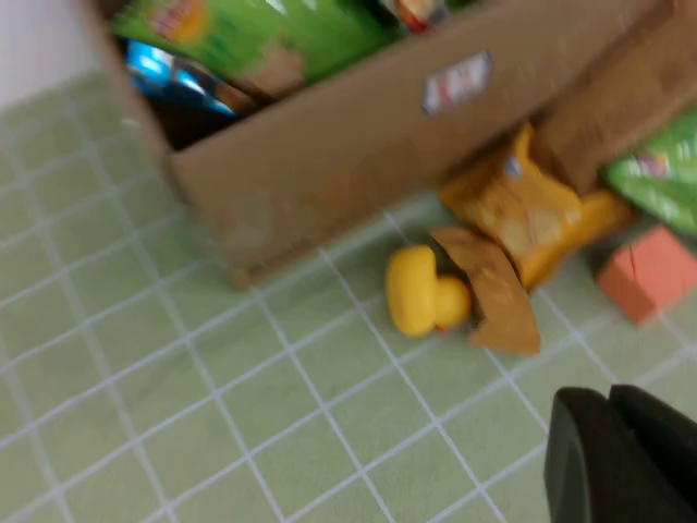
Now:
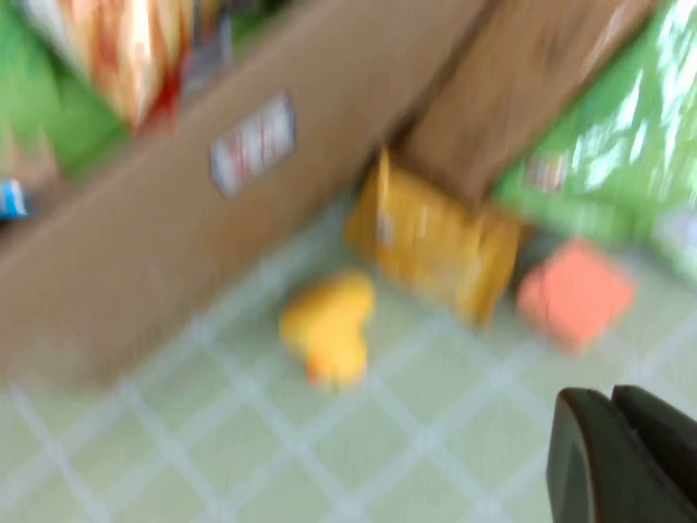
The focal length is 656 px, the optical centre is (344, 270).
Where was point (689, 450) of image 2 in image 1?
on the gripper
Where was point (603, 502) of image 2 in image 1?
on the gripper
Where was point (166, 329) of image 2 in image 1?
[305, 250]
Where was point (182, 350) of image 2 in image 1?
[310, 273]
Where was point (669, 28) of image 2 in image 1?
out of view
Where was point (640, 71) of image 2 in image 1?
out of view
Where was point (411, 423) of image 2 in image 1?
[497, 359]
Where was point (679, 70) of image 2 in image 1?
out of view
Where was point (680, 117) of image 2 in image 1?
out of view
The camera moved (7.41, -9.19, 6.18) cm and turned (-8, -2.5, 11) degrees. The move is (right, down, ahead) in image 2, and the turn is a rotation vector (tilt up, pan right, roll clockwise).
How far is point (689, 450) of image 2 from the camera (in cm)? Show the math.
Same point in image 1: it moves with the camera, so can't triangulate
Depth: about 8.8 cm
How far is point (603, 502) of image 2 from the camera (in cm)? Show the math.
Same point in image 1: it moves with the camera, so can't triangulate
Depth: about 7.6 cm
